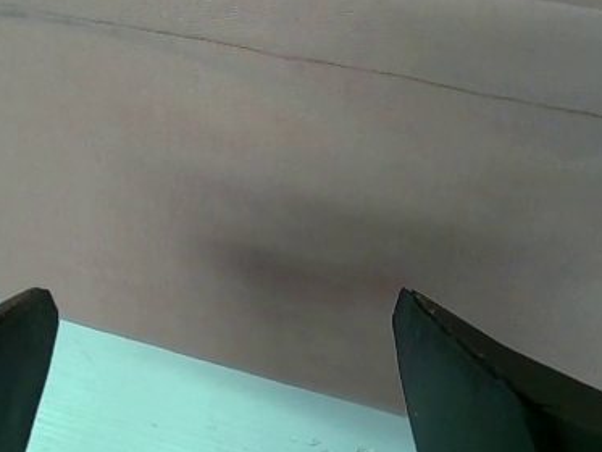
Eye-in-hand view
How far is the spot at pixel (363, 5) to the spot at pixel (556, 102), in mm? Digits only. 62
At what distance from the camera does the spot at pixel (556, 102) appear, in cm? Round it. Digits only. 19
